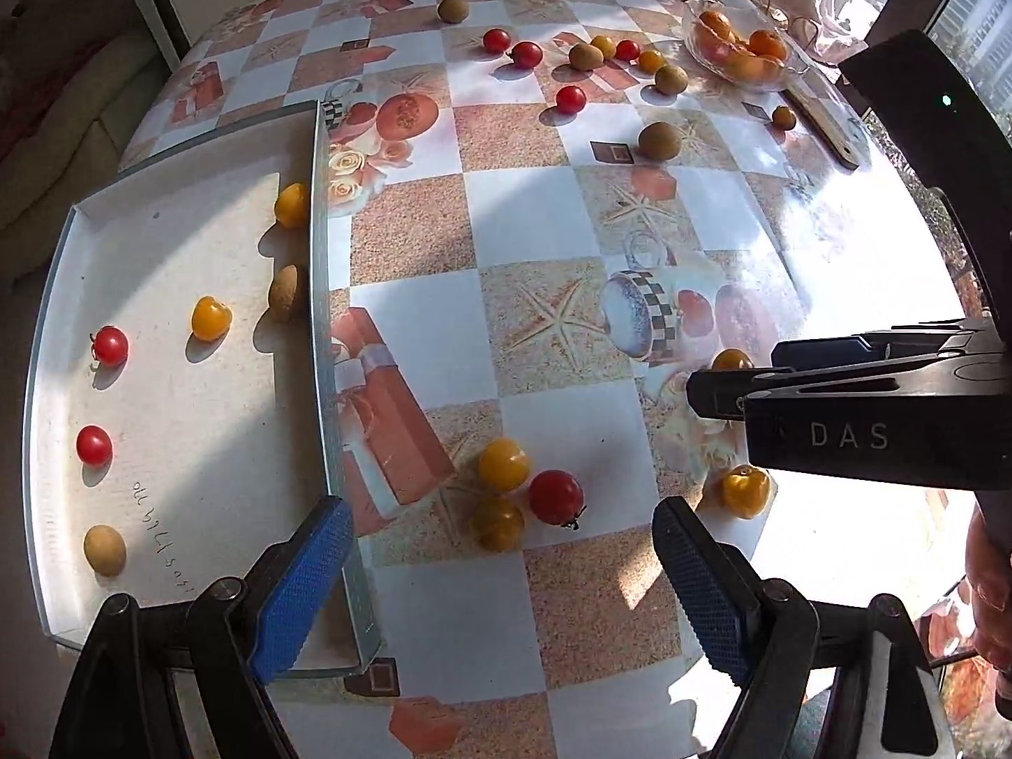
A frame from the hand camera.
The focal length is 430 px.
Toward which side of the image, left or right, must the brown fruit at [658, 141] move to be horizontally centred? Answer in JSON.
Answer:
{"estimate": "left"}
If the tray at [224, 437] were picked up and set down at the red tomato at [557, 503], which way would it have moved across the image: left or right? Answer in JSON.
Answer:
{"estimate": "right"}
The glossy yellow tomato at [747, 484] doesn't move. Which way, right or left, does the red tomato at [557, 503] need to travel in the image to reach it? Answer in JSON.
Answer:
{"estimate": "right"}
in the picture, is the red tomato at [557, 503] down or up relative to the brown fruit at [658, 141]? Answer in JSON.
Answer:
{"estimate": "down"}
Answer down or up: on screen, which way is the brown fruit at [658, 141] from the tray at [224, 437]? Answer in JSON.
Answer:
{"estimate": "up"}
